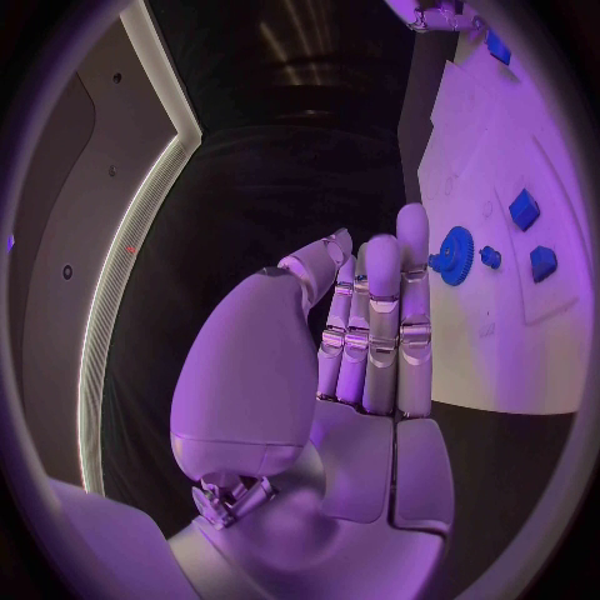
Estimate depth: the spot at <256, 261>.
764 mm
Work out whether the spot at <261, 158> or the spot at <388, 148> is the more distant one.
The spot at <261, 158>
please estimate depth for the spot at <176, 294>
807 mm
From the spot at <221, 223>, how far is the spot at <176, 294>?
415 mm
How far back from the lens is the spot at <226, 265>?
789 mm
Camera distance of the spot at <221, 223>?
872 mm
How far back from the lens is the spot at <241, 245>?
802 mm
